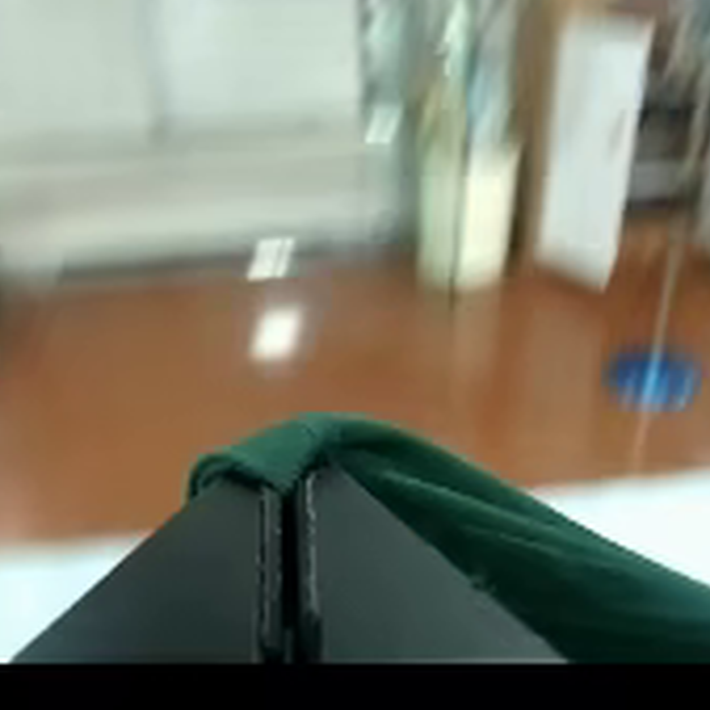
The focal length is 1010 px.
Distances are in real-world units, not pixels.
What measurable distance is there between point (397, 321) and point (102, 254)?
2.366ft

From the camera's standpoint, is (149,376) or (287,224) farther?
(287,224)

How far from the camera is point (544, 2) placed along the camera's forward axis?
2.090 m

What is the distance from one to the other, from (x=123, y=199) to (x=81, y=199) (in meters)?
0.095

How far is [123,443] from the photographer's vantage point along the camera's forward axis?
1665 millimetres

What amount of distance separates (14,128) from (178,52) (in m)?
0.390

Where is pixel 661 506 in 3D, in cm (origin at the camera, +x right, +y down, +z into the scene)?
(31.8, 15.7, 107.4)

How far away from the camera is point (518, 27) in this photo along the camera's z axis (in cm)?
215.0

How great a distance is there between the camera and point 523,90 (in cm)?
221.3

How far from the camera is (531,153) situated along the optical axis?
2.256 m

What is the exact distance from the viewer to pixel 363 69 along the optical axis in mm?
2313

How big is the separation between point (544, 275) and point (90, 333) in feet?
3.362

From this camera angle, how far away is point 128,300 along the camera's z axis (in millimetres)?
2100

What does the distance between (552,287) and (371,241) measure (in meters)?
0.487

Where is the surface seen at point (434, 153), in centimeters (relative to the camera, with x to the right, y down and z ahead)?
(17.8, -45.1, 225.6)

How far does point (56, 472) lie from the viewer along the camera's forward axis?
1589mm

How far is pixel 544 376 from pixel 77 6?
1.214 m

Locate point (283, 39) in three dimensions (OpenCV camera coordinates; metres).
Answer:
(-0.159, -0.706, 2.234)

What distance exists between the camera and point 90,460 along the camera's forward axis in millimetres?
1620

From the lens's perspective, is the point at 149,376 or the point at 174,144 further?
the point at 174,144

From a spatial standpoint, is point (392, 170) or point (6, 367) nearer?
point (6, 367)
